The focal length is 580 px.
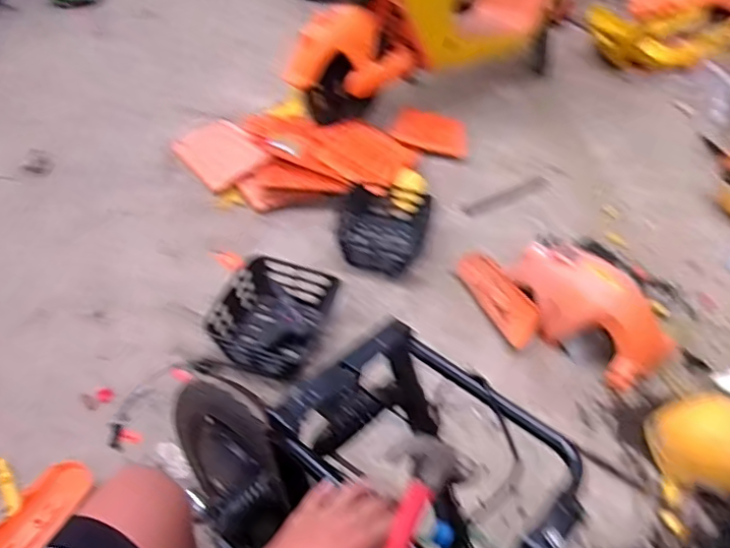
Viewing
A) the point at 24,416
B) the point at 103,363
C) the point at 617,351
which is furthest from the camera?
the point at 617,351

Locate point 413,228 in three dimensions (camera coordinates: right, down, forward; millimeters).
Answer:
(157, -153, 2056)

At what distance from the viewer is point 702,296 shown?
6.682 ft

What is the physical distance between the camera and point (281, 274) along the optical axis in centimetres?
164.3

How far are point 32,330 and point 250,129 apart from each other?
1.201 metres

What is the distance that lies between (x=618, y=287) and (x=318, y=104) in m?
1.407

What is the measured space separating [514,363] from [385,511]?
1.217 meters

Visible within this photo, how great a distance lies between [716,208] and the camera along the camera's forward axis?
2.351m

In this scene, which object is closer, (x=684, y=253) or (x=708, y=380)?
(x=708, y=380)

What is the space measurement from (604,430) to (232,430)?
1.001 meters

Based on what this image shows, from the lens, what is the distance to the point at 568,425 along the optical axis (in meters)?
1.508

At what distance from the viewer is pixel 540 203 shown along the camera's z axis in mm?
2266

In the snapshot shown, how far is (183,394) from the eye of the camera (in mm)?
1013

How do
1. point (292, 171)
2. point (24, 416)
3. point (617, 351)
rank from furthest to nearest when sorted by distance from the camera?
point (292, 171)
point (617, 351)
point (24, 416)

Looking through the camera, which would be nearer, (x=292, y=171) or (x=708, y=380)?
(x=708, y=380)

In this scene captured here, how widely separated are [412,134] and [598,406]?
1341 mm

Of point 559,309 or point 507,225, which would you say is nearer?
point 559,309

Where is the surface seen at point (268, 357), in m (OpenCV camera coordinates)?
(-0.252, 0.217, 1.462)

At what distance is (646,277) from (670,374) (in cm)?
44.6

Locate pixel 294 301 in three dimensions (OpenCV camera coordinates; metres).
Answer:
(-0.208, 0.080, 1.644)

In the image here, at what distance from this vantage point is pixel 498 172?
2.353 m

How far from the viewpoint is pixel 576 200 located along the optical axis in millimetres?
2340

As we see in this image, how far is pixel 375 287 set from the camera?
1.802m
